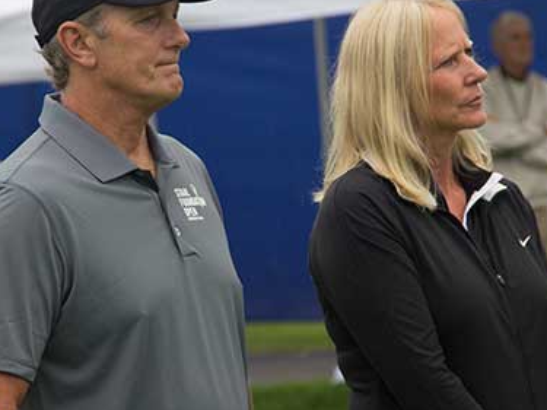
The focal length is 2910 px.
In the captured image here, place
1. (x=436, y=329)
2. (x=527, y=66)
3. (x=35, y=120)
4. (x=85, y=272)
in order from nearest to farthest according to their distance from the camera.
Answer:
(x=85, y=272), (x=436, y=329), (x=527, y=66), (x=35, y=120)

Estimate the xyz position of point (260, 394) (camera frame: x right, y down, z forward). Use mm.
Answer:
(-79, 1138, 17456)

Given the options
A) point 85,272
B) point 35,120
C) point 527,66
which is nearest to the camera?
point 85,272

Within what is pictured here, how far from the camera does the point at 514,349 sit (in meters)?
5.52

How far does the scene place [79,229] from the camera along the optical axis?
14.9 feet

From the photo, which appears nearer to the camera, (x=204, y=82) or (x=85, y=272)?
(x=85, y=272)

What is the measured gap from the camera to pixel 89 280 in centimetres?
453

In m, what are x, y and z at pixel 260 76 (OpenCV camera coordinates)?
(-0.09, -0.92, 20.84)

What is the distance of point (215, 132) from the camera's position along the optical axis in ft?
67.8

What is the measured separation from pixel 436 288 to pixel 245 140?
15.5 meters

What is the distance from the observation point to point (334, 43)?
1976cm

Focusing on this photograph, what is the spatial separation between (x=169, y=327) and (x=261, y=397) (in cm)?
1261

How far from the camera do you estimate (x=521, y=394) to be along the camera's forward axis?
5514 millimetres

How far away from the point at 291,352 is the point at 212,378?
17589 millimetres

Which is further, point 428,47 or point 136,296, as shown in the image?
point 428,47

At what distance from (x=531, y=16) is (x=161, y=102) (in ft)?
47.0

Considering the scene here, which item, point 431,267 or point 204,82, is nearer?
point 431,267

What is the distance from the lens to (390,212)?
5475mm

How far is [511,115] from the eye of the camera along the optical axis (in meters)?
16.0

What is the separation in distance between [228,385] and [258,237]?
53.7 feet

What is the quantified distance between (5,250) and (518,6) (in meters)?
14.9

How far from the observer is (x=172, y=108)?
19862 mm

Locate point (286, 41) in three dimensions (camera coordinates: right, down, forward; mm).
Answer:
(93, -1161, 20669)
